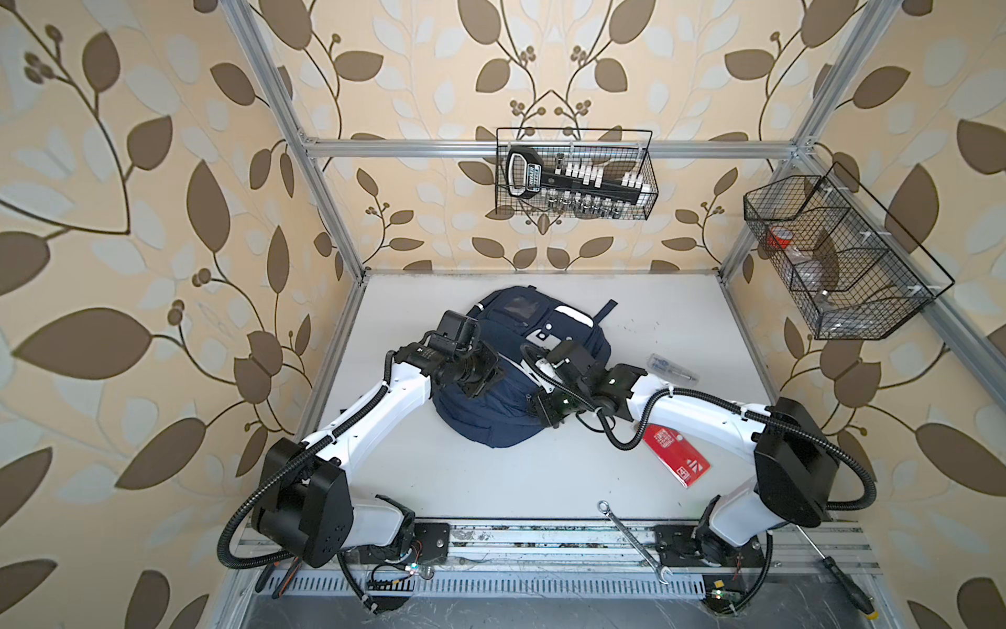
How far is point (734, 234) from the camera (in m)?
1.152
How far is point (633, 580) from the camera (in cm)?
71.9
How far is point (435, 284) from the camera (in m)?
1.228
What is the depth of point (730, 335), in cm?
108.5
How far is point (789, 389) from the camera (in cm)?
99.1
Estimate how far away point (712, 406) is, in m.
0.507
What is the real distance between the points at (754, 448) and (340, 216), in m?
1.119
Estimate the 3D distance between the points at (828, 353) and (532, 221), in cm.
79.3
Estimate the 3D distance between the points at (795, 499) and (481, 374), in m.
0.491
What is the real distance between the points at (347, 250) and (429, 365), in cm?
77.9
